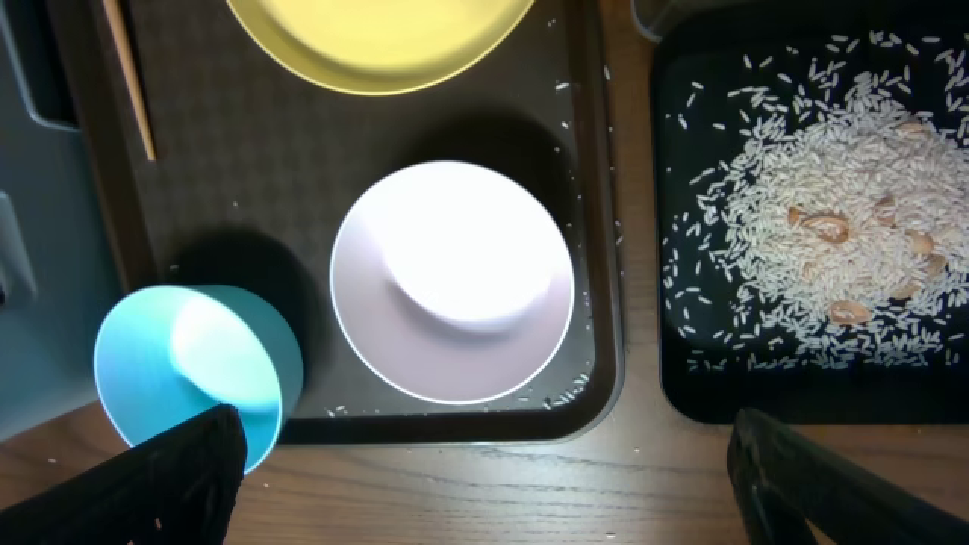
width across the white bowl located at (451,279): 119 millimeters.
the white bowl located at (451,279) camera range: 279 millimeters.
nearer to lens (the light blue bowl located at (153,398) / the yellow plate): The yellow plate.
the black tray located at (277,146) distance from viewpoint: 284 millimeters.
